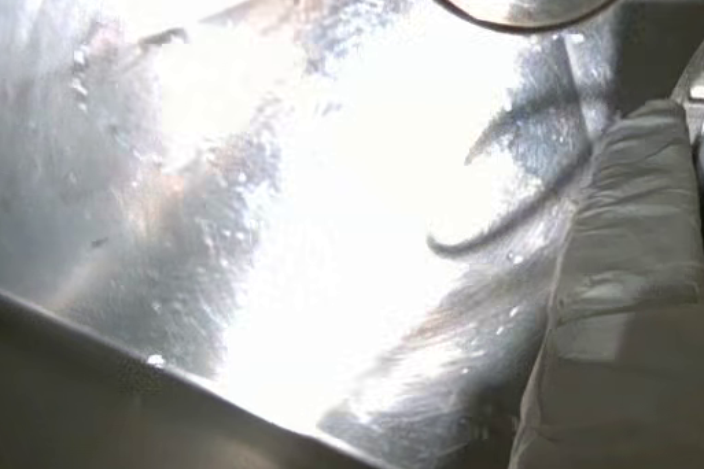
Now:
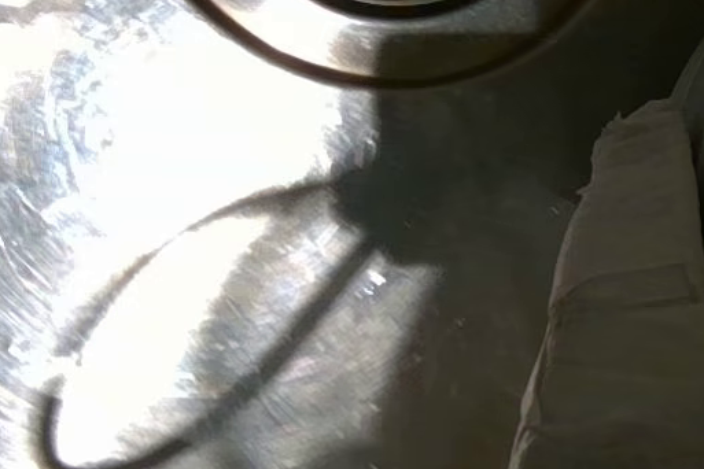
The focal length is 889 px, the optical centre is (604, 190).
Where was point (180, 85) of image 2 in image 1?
[414, 31]
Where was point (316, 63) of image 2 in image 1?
[484, 20]
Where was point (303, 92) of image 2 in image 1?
[477, 36]
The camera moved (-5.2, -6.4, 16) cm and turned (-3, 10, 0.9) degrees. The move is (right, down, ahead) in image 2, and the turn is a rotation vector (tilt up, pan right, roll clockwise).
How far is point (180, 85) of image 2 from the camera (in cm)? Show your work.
In image 1: (414, 31)
Lens distortion: small
With the camera's turn undone = (414, 31) rotated by (3, -10, -0.9) degrees = (237, -23)
Parallax in y = -23 - 85 = -108 px
Pixels from centre = -23 - 190 = -213 px
Depth = (focal length × move down - pixels from centre × move ahead) / parallax = (889 × (-6.4) - (-213) × 16) / (-108) = (-5689.6 - (-3408)) / (-108) = -2281.6 / (-108) = 21.1 cm
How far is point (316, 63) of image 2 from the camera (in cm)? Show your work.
In image 1: (484, 20)
Lens distortion: small
With the camera's turn undone = (484, 20) rotated by (3, -10, -0.9) degrees = (315, -34)
Parallax in y = -34 - 63 = -97 px
Pixels from centre = -34 - 190 = -224 px
Depth = (focal length × move down - pixels from centre × move ahead) / parallax = (889 × (-6.4) - (-224) × 16) / (-97) = (-5689.6 - (-3584)) / (-97) = -2105.6 / (-97) = 21.7 cm
